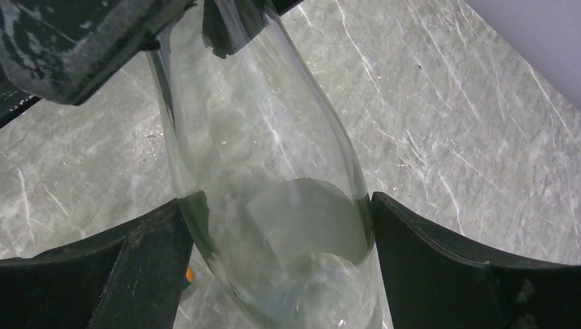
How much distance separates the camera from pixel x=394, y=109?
31.4 cm.
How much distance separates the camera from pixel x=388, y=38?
33.3 cm.
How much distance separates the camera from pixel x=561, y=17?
35.8 cm.
